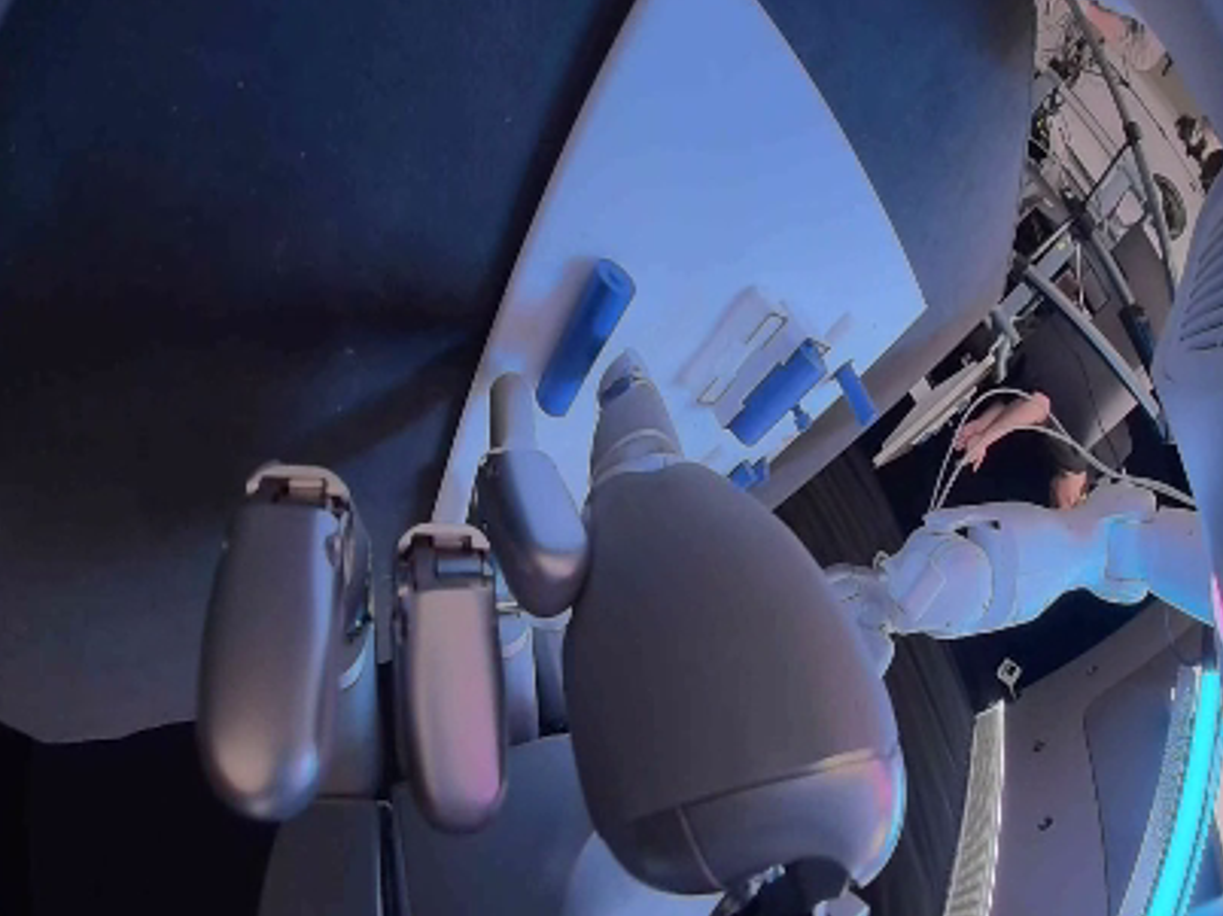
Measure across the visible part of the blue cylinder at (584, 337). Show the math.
Physical size ≈ 5.0 cm
Edge pixels: (547, 412), (619, 268)
Apparent size = √((619 − 547)² + (412 − 268)²) = 161 px
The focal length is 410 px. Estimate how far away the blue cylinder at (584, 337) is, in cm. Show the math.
Distance = focal length × physical size ÷ apparent size = 410 × 5.0 ÷ 161 = 12.7 cm
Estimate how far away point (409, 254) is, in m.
0.099
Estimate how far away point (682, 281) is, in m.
0.149
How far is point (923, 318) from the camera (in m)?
0.338
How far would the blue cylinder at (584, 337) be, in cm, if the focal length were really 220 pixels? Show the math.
Distance = focal length × physical size ÷ apparent size = 220 × 5.0 ÷ 161 = 6.8 cm
